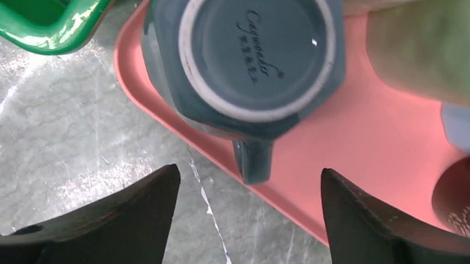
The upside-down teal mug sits 7.1cm from the gripper's fingertips.
